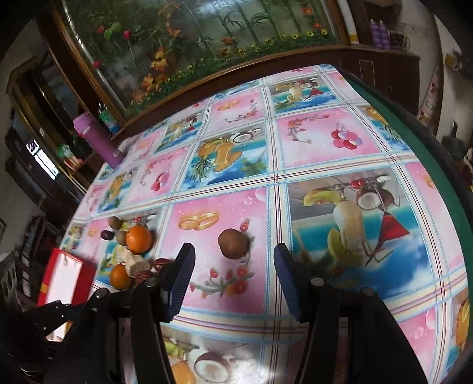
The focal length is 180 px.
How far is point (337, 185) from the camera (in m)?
0.16
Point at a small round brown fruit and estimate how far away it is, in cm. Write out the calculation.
Pixel: (232, 242)
Edges: (228, 228), (239, 258)
Apparent size = sqrt((239 - 228)^2 + (258 - 228)^2) = 32 px
True size ≈ 2.7 cm
Depth = focal length * true size / apparent size = 180 * 2.7 / 32 = 15.2 cm
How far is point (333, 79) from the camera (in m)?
0.28
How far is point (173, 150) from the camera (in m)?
0.35
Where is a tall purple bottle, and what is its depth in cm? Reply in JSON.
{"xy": [87, 127], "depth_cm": 37.9}
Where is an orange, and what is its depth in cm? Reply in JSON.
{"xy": [138, 236], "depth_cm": 18.9}
